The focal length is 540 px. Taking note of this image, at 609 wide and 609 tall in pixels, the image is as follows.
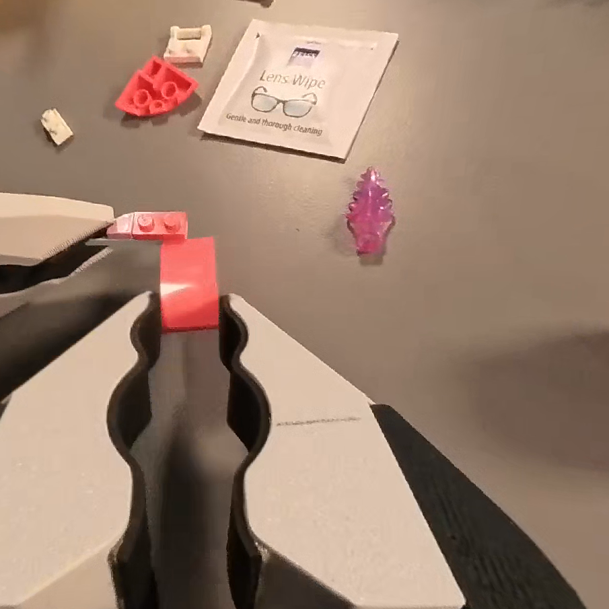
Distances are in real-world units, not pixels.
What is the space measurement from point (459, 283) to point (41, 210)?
119 millimetres

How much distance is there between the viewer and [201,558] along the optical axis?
0.469 ft

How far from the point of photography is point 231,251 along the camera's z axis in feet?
0.591

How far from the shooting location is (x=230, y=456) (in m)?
0.154

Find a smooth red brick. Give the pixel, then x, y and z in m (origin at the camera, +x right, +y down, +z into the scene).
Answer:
(188,279), at (-0.034, -0.007, 0.147)

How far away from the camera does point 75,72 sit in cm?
22.5

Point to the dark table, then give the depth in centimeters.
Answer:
[525, 192], 17.4 centimeters

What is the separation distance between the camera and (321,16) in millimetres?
213

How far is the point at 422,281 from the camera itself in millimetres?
167

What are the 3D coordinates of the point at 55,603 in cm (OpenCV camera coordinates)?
(-3.0, 3.6, 5.7)

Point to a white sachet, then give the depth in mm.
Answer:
(301,87), 199 mm

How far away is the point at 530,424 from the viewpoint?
14.9 centimetres

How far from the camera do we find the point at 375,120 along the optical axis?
19.2 centimetres

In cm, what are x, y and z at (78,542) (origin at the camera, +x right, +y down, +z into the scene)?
(-3.0, 3.1, 6.4)
